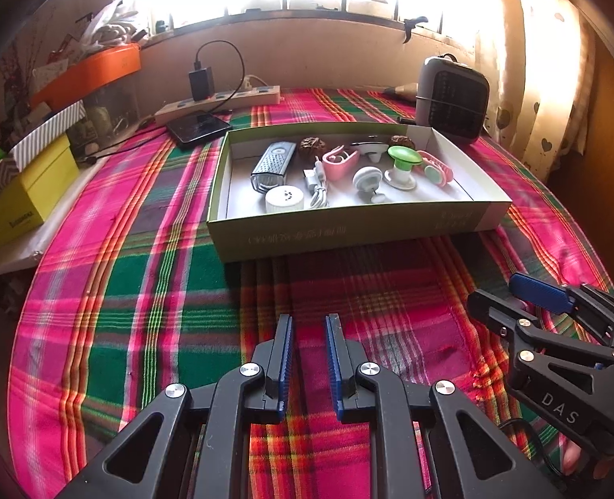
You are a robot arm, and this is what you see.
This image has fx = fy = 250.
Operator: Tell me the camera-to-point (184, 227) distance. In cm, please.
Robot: Depth: 18.0 cm.
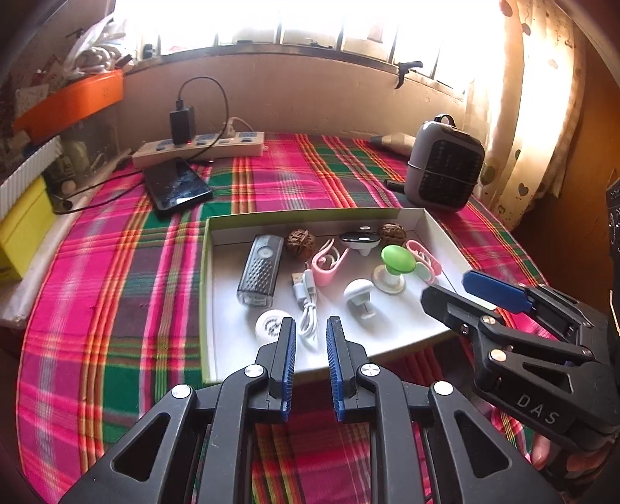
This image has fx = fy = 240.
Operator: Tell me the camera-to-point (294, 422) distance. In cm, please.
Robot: Depth: 13.2 cm.
